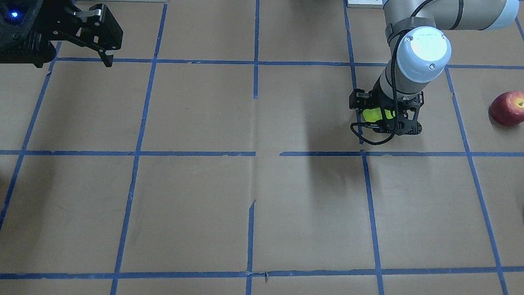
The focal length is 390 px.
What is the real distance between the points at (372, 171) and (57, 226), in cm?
64.4
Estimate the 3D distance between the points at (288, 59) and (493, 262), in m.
0.617
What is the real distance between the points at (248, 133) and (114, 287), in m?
0.385
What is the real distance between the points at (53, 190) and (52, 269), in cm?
15.4
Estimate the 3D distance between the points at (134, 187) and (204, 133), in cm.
18.0
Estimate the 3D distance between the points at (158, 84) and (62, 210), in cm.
32.8
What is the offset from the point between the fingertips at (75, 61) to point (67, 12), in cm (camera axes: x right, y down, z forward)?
4.4, -4.6, -9.8
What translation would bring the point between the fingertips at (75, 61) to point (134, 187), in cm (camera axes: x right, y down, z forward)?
-2.0, 23.5, 25.9
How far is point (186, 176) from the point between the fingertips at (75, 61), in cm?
36.6
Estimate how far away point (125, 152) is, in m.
0.838
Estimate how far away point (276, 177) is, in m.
0.829
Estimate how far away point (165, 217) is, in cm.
77.5
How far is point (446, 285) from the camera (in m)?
0.740
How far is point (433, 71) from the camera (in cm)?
58.5
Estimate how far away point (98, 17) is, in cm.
45.6
